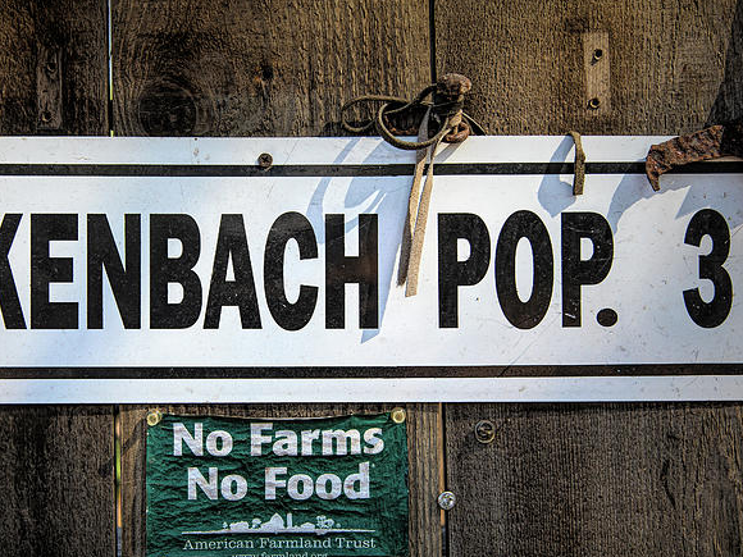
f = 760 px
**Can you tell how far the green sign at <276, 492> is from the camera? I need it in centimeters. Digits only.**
44.5

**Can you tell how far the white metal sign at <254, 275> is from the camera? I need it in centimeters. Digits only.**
44.2

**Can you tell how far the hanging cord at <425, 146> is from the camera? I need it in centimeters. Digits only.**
43.6

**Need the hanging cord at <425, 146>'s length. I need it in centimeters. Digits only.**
12.0

